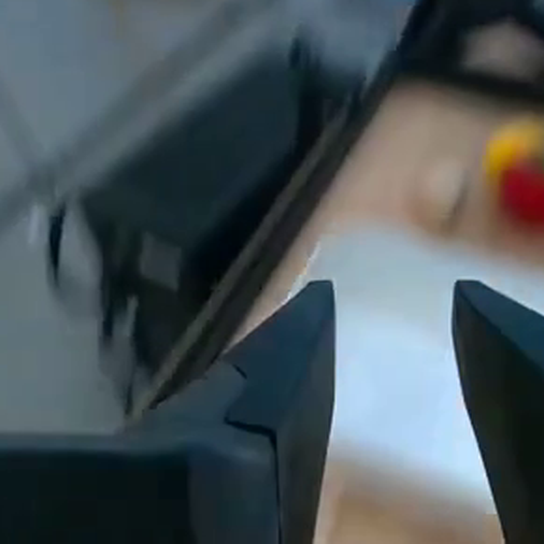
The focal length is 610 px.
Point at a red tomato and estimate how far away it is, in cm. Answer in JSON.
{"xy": [537, 189], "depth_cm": 49.3}
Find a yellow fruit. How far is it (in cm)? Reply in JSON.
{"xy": [520, 141], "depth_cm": 52.3}
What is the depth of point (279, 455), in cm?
6.1
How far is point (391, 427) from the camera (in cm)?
38.2
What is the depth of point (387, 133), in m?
0.614
